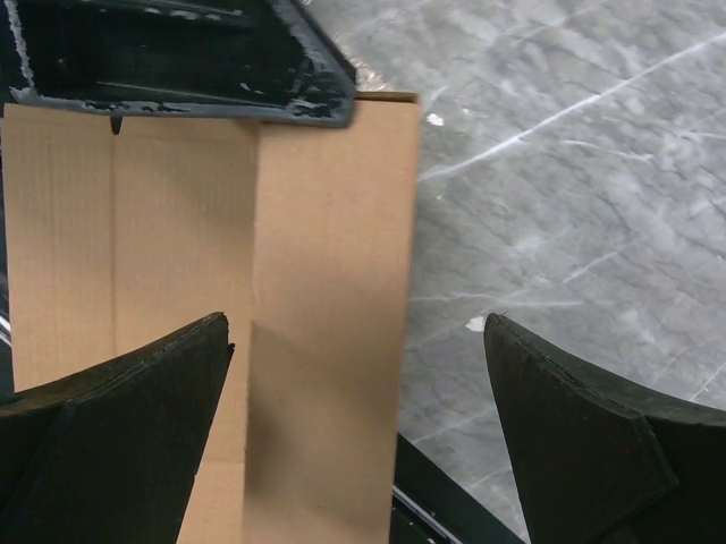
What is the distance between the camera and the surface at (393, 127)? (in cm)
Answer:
Approx. 13.4 cm.
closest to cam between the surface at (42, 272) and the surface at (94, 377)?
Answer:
The surface at (94, 377).
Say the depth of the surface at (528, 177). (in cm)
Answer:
Approx. 22.4 cm.
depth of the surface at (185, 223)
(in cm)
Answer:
Approx. 22.7 cm.
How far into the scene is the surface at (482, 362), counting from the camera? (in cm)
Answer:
Approx. 23.7 cm.
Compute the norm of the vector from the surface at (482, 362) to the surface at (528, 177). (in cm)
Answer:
Approx. 9.9 cm.
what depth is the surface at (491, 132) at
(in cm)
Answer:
Approx. 22.1 cm.
